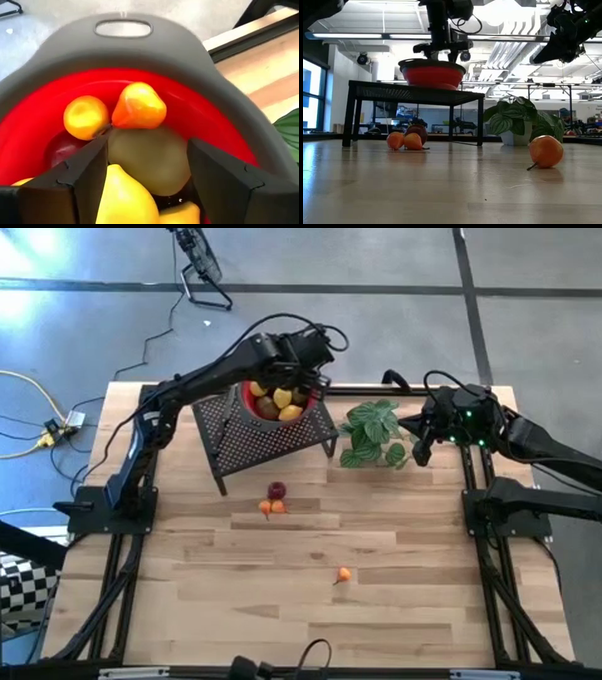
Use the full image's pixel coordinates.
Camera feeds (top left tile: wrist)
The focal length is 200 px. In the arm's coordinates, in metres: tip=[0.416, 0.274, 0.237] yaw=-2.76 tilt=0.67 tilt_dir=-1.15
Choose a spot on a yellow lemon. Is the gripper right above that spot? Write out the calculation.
Yellow lemon: at (125, 199)
Going straight down, the gripper lands at: (146, 154)
Error right in the image ≈ -0.013 m
Error up in the image ≈ -0.027 m
Image right, in the arm's axes = (cos(yaw), sin(yaw)) = (cos(-2.76), sin(-2.76)) = (-0.928, -0.372)
Image up, in the arm's axes = (-sin(yaw), cos(yaw)) = (0.372, -0.928)
Move = error right × image right + error up × image up = -0.013 × (-0.928, -0.372) + (-0.027) × (0.372, -0.928) = (0.002, 0.030) m
New position = tip + move = (0.416, 0.274) + (0.002, 0.030) = (0.418, 0.304) m
Distance to move = √(0.002² + 0.030²) = 0.030 m
Lined up (within 0.02 m)? 0.030 ≥ 0.02, so no
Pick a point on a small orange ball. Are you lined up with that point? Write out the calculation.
Small orange ball: at (84, 117)
Going straight down, the gripper lands at: (146, 154)
Error right in the image ≈ -0.040 m
Error up in the image ≈ 0.024 m
Image right, in the arm's axes = (cos(yaw), sin(yaw)) = (cos(-2.76), sin(-2.76)) = (-0.928, -0.372)
Image up, in the arm's axes = (-sin(yaw), cos(yaw)) = (0.372, -0.928)
Move = error right × image right + error up × image up = -0.040 × (-0.928, -0.372) + 0.024 × (0.372, -0.928) = (0.046, -0.007) m
New position = tip + move = (0.416, 0.274) + (0.046, -0.007) = (0.462, 0.267) m
Distance to move = √(0.046² + (-0.007)²) = 0.047 m
Lined up (within 0.02 m)? 0.047 ≥ 0.02, so no
